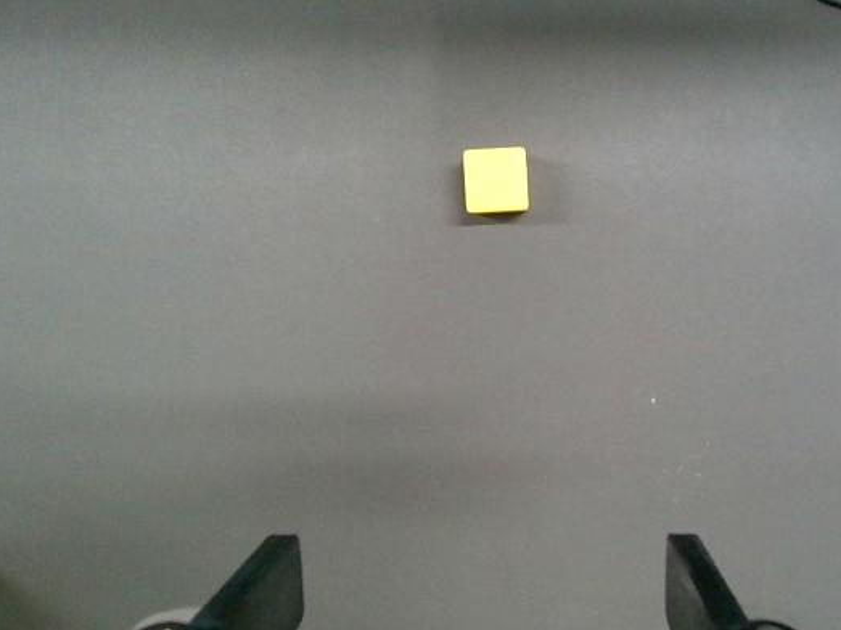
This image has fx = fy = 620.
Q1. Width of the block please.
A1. approximately 5.4 centimetres

